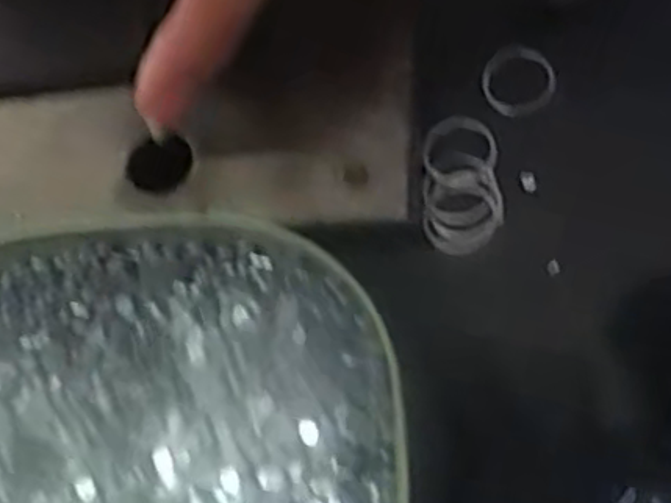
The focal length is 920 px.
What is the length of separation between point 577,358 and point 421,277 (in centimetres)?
5.3

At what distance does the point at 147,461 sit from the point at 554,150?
0.149m

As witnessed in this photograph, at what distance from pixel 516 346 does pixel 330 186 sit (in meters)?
0.071

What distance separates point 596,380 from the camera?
249 millimetres

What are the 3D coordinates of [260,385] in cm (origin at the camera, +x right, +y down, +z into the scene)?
(-1.9, 3.8, 26.9)

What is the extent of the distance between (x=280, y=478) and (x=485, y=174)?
0.352ft

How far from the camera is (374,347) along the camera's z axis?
249mm

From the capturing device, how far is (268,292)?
0.889 ft

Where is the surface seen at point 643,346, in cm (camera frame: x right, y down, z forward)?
(8.8, 2.7, 25.0)

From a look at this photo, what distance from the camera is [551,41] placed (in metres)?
0.290

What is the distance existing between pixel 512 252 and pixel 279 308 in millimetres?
69

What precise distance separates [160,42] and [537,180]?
11.3 cm

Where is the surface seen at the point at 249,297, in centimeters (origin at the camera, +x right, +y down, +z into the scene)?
(-2.3, 1.3, 27.5)

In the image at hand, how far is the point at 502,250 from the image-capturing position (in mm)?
269

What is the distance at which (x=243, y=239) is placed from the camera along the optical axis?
0.268 m

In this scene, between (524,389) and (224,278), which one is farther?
(224,278)

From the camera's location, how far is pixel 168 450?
272mm

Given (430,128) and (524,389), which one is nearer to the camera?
(524,389)

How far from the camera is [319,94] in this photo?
28.4 centimetres

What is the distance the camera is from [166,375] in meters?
0.278
